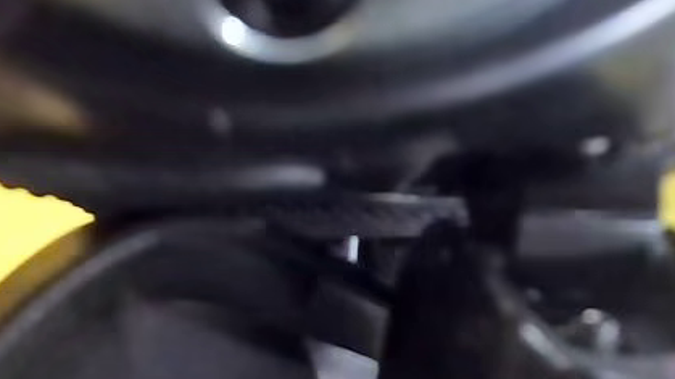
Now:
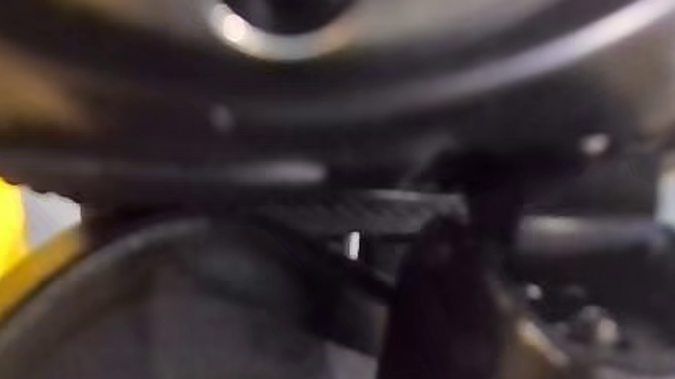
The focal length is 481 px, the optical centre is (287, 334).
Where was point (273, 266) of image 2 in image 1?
moved
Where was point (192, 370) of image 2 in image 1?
moved
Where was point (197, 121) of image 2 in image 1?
on the gripper
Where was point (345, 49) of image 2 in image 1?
moved
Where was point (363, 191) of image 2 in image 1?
on the gripper
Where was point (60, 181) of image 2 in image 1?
on the gripper
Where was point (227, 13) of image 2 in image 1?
moved
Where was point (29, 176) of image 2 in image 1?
on the gripper
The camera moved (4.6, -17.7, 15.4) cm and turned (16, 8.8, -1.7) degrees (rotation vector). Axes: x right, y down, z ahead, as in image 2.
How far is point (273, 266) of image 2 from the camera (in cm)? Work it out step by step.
In image 1: it moved, so can't triangulate
Depth by eye ~ 7.6 cm
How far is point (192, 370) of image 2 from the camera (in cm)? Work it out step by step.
In image 1: it moved, so can't triangulate
Depth by eye ~ 8.2 cm
